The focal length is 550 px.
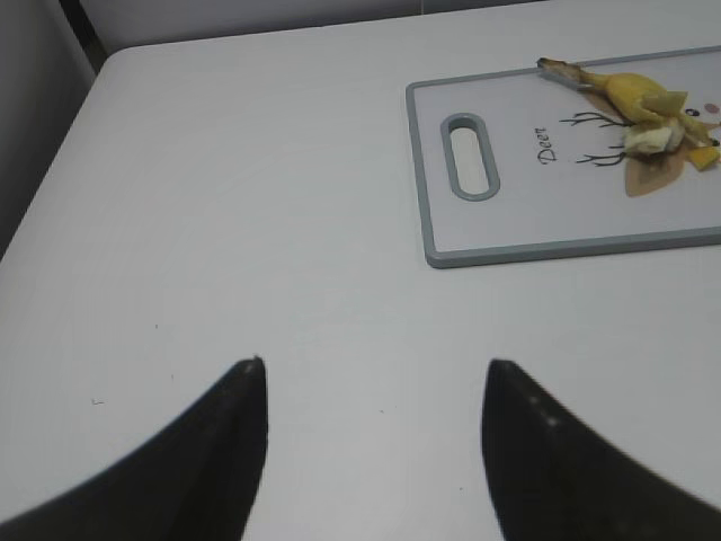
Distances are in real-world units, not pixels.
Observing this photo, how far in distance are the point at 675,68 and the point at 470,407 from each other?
38.6 cm

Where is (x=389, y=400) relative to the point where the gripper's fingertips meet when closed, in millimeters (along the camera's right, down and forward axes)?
(14, 62, 232)

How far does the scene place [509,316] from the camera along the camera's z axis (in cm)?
37.9

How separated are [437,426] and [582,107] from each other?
1.054ft

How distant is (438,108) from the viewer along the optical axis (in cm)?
52.1

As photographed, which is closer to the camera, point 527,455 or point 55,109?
point 527,455

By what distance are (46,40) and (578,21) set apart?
0.584 metres

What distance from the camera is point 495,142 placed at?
483mm

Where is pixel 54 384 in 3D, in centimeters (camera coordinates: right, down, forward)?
(-21.7, 9.3, 39.2)

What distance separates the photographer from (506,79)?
0.537 m

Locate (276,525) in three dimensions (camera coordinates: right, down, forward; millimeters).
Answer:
(-49, 154, 314)

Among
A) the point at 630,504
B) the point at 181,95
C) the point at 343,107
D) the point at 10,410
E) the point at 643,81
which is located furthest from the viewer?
the point at 181,95

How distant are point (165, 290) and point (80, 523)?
0.390 metres

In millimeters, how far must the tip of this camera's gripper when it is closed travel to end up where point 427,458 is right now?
227

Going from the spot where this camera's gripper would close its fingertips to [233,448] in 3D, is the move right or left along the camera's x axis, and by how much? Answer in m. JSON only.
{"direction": "left", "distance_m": 0.024}

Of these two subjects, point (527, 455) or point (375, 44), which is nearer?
point (527, 455)

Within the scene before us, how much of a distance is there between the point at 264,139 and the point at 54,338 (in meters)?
0.249

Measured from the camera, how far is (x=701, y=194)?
41.8 centimetres

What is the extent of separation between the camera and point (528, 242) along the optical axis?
40.8 cm

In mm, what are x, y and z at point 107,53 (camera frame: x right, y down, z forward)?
(-317, -246, 689)

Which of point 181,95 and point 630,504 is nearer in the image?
point 630,504

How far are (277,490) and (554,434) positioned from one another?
27.6 cm

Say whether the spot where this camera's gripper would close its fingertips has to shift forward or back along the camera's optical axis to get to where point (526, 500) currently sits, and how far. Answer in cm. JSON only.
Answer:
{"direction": "back", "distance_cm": 2.8}

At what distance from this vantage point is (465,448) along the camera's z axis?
12.88 inches

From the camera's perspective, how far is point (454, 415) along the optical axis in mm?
340

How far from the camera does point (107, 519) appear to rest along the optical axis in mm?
64

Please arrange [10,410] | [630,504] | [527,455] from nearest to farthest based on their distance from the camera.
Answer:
[630,504] < [527,455] < [10,410]
